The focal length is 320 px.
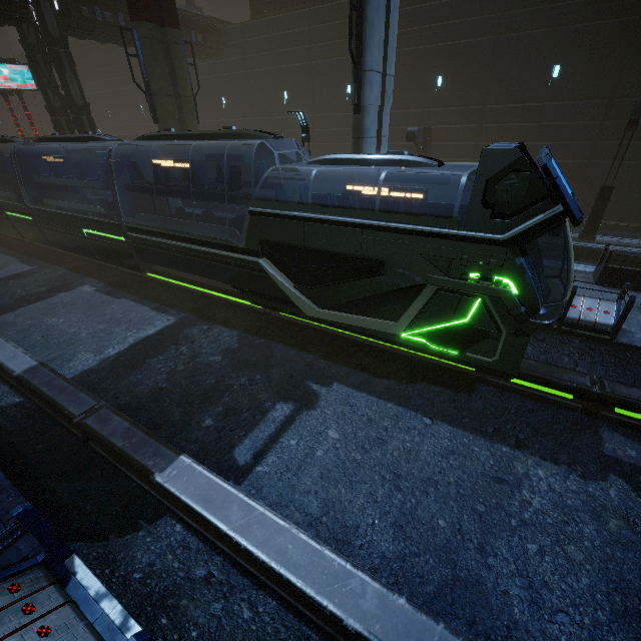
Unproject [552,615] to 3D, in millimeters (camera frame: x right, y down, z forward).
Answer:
(3397, 4321, 4695)

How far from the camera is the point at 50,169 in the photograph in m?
15.4

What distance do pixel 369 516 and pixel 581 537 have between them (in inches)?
144

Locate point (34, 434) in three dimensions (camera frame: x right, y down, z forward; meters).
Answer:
(-6.73, 2.68, 7.55)

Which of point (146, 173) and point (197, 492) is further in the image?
point (146, 173)

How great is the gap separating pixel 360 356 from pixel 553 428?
515 centimetres

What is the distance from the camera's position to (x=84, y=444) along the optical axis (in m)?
7.48

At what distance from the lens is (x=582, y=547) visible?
5434 millimetres

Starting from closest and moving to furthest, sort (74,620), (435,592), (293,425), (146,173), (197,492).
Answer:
(74,620) → (435,592) → (197,492) → (293,425) → (146,173)

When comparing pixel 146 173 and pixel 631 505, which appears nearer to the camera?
pixel 631 505

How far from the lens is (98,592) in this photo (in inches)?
164

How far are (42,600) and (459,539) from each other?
6003 millimetres

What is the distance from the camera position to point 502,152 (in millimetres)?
5789

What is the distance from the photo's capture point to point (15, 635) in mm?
3379

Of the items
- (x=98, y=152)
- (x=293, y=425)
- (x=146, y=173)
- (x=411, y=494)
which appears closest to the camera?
(x=411, y=494)

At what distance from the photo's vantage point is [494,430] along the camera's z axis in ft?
24.7

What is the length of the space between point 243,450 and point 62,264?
17.7 meters

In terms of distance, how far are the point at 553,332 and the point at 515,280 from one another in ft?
13.8

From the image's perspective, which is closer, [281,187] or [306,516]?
[306,516]

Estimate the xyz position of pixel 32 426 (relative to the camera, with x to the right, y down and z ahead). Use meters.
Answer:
(-7.02, 2.58, 7.82)

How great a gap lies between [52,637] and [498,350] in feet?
28.2

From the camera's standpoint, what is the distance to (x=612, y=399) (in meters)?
7.43

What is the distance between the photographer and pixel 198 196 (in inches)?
394
